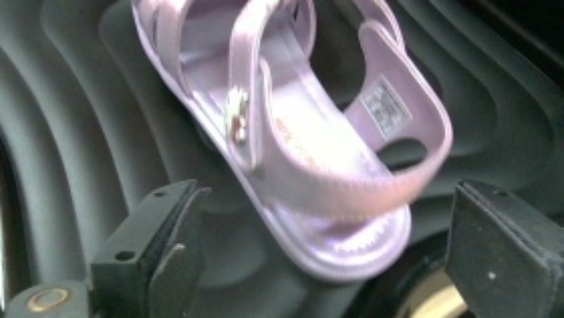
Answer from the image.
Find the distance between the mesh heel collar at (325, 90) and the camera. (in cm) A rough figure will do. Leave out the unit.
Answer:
no mesh heel collar in this image
I'm wondering how far the spot at (17, 95) is from the black ribbed shelf at (61, 93). (in cm) A rough figure will do. Leave out the unit.
Answer:
2
Please determine how far apart the spot at (474, 288) and the spot at (97, 21) are. (in cm) A rough figure will do. Leave out the unit.
Answer:
20
Which has the lower depth value, the spot at (182, 172) or the spot at (156, 208)?
Answer:
spot at (156, 208)
